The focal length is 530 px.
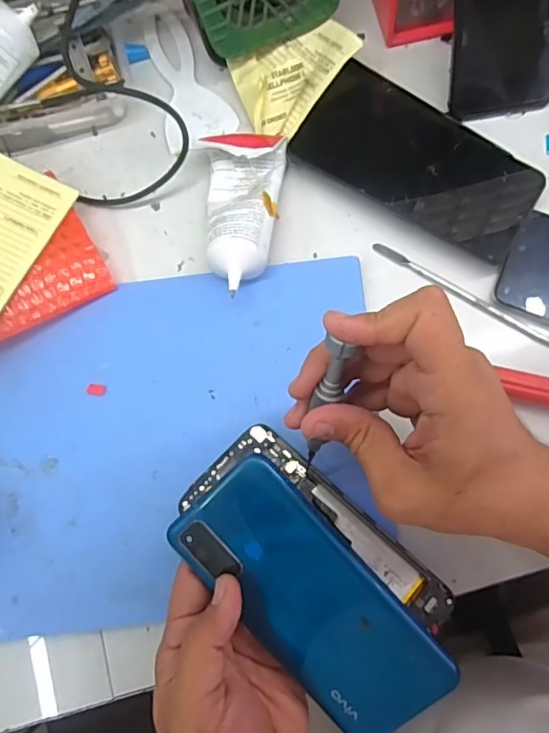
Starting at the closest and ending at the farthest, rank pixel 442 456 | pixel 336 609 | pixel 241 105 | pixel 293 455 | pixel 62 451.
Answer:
pixel 442 456, pixel 336 609, pixel 293 455, pixel 62 451, pixel 241 105

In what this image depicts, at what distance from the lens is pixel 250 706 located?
10.23 inches

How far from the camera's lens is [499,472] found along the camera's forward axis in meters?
0.227

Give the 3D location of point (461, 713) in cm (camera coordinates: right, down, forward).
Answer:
(13.0, 24.1, 35.0)

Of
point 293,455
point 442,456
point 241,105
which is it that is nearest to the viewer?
point 442,456

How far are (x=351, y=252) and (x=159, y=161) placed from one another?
0.159m

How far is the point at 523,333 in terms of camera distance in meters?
0.343

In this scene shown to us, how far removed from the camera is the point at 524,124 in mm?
382

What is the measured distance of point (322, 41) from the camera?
38.6 cm

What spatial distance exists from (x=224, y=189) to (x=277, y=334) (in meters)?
0.113

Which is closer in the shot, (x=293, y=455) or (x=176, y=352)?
(x=293, y=455)

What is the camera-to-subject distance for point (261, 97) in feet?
1.263

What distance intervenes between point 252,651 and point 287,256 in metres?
0.253

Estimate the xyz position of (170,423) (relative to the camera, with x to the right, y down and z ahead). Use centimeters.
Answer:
(-6.6, 3.7, 35.3)

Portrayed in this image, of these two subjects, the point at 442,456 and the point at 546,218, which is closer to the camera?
the point at 442,456

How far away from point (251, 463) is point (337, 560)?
68 mm

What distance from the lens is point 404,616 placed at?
0.877ft

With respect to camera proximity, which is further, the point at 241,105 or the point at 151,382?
the point at 241,105

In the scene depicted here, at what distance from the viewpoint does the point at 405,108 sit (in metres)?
0.377

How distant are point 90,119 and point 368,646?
40.4 cm

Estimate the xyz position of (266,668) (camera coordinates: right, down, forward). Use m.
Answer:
(-0.004, 0.169, 0.294)

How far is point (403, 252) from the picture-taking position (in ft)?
1.200
